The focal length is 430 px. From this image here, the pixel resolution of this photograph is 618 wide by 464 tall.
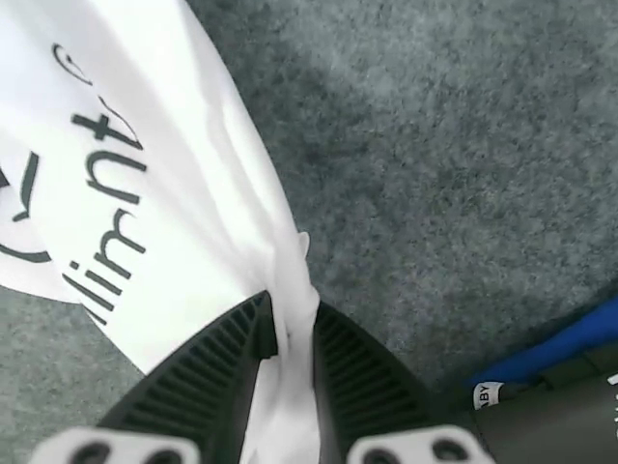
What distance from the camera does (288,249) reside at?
0.130 metres

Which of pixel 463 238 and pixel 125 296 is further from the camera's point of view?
pixel 463 238

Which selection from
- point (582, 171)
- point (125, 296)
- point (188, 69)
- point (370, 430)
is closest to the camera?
point (370, 430)

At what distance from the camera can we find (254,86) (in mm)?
153

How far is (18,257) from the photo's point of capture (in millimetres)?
151

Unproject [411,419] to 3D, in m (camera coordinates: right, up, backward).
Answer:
(0.018, -0.035, -0.082)

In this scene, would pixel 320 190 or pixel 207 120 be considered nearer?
pixel 207 120

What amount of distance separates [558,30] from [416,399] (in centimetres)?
14.5

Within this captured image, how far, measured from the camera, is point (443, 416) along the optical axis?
0.272ft

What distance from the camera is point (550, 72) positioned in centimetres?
16.2

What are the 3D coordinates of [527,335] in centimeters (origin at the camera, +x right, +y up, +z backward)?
(8.9, -4.4, -18.6)

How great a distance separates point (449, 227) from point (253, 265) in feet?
0.270

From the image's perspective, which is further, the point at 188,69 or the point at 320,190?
the point at 320,190

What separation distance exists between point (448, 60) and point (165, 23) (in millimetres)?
96

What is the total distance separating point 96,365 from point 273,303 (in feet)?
0.309

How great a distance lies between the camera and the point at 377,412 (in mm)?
85

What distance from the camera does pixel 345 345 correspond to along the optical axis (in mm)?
107

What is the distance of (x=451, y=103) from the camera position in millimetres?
161

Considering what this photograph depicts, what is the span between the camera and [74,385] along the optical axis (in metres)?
0.175

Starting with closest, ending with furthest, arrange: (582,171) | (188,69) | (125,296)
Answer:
(188,69), (125,296), (582,171)

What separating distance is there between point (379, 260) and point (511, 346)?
7.1 cm

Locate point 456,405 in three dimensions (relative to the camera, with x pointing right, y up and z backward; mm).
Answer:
(55, -69, -175)

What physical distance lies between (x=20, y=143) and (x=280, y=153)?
0.083 m
